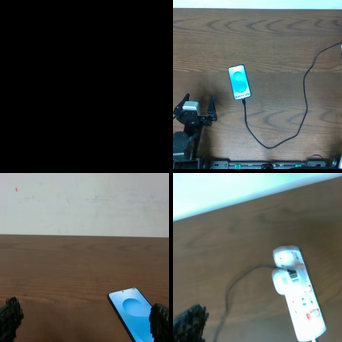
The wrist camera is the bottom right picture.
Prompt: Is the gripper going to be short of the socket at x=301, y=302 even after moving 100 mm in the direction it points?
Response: yes

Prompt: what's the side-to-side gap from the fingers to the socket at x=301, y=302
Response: About 6 cm to the right, I think.

